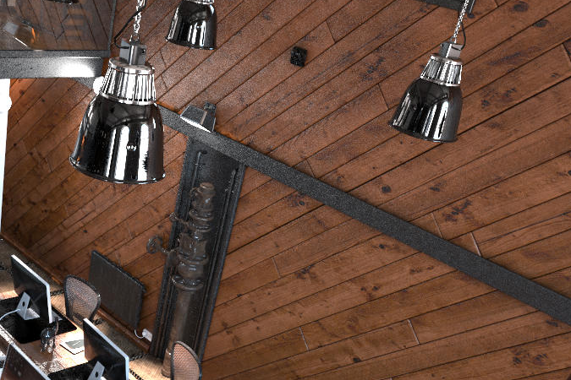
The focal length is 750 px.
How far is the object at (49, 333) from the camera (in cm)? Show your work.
Endpoints: (55, 314), (47, 351)
True span ≈ 37.8 cm
Span in pixels = √((55 − 47)² + (351 − 314)²) = 38 px
Distance from the camera = focal length × true span / span in pixels = 750 × 37.8 / 38 = 746.1 cm
